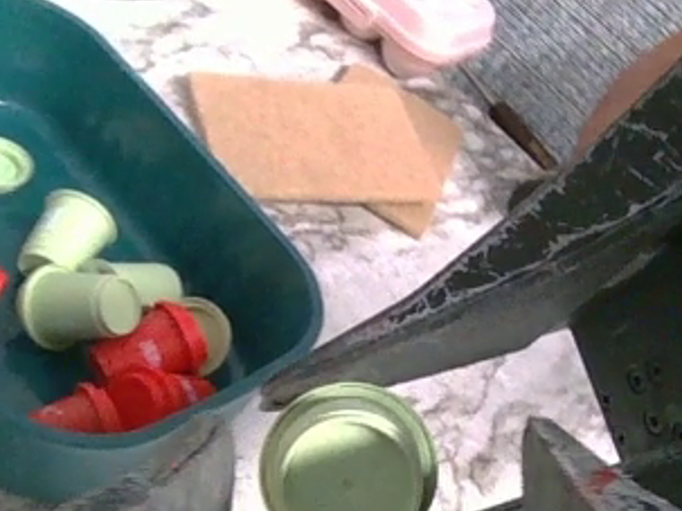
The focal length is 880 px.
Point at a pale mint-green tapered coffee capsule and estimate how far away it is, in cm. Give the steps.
Pixel: (64, 307)
Edge pixels: (19, 316), (133, 289)
Size in the image = √((133 − 19)² + (316 − 289)²) = 117 px
Real size ≈ 4.7 cm
Depth = focal length × real size / size in the image = 880 × 4.7 / 117 = 35.4 cm
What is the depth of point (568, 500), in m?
0.112
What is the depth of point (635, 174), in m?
0.153
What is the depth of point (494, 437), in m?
0.487
